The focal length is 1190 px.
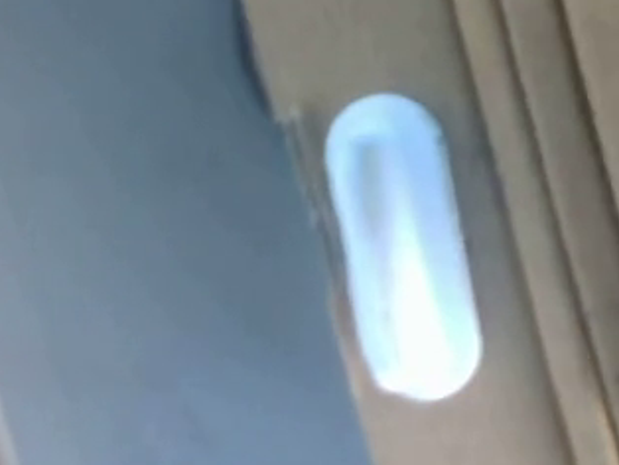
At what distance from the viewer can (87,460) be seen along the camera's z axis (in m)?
0.192

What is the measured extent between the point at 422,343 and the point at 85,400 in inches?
2.66

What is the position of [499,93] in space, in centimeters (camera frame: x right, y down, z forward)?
(2.3, -1.7, 14.3)

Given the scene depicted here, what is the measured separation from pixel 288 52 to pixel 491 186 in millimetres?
32

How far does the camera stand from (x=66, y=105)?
0.598 ft

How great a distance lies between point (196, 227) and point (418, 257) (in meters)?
0.044

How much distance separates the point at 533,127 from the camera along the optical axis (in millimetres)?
142

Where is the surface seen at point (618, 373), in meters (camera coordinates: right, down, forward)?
(0.036, 0.017, 0.141)

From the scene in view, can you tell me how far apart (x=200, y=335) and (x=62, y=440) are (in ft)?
0.108

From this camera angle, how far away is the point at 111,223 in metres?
0.183

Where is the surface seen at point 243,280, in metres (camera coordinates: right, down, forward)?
(-0.010, 0.007, 0.174)

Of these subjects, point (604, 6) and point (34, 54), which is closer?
point (604, 6)

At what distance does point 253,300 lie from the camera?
0.568 ft

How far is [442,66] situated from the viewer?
5.74 inches

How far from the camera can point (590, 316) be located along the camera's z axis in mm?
142

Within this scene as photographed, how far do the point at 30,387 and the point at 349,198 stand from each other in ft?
0.249

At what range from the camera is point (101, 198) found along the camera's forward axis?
183 millimetres

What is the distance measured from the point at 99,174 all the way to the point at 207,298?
0.026 metres

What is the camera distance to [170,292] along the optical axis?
0.180 metres
